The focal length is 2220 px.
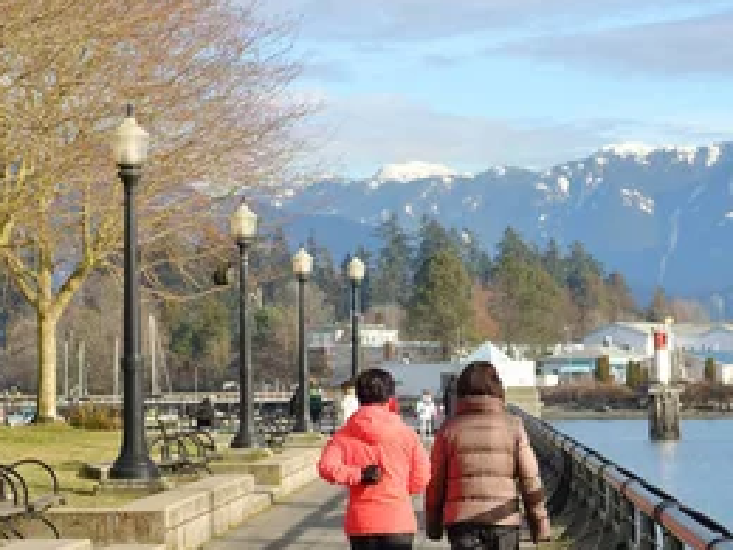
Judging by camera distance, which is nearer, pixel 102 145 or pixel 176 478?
pixel 176 478

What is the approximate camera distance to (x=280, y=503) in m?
30.5

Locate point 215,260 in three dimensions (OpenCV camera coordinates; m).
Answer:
(-3.59, -0.33, 52.82)

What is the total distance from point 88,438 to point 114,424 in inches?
386

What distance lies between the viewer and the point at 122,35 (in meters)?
39.2

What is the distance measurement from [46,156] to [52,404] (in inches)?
437

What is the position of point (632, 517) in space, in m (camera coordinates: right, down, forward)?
(1.76, 1.60, 14.61)

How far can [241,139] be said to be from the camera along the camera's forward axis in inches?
1863

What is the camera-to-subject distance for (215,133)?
152 feet

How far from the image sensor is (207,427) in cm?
4538

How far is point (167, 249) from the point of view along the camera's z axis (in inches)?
1969

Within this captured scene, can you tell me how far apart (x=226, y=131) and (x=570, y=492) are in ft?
74.8

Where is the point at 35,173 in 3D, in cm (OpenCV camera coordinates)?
(-611, -187, 4095)

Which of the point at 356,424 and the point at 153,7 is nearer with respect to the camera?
the point at 356,424

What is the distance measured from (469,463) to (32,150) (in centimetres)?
2825

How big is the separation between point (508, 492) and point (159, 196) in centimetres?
3442

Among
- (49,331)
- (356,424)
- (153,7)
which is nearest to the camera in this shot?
(356,424)

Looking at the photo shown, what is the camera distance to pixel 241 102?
4775 cm

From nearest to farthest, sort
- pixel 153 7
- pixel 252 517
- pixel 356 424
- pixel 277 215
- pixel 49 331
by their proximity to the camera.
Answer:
pixel 356 424 → pixel 252 517 → pixel 153 7 → pixel 49 331 → pixel 277 215

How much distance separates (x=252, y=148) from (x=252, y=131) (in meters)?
0.52

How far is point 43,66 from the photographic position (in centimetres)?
3666

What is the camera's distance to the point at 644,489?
1259cm

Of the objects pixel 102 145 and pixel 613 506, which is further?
pixel 102 145
